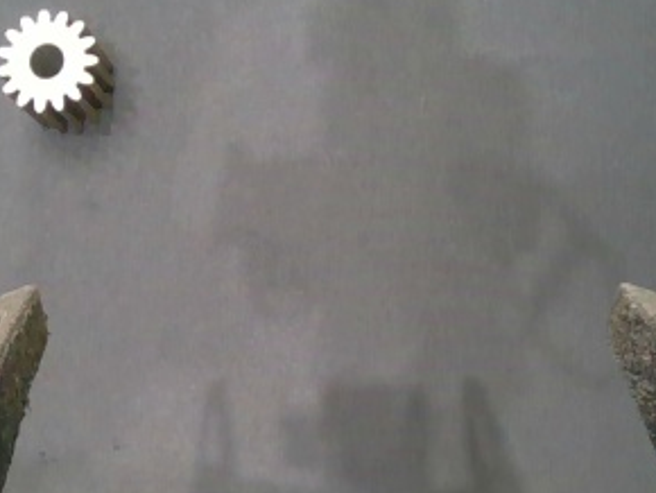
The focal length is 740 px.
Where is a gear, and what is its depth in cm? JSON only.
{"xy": [55, 68], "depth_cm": 30.4}
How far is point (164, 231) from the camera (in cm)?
31.2
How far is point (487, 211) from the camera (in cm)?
29.9
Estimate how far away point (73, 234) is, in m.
0.315
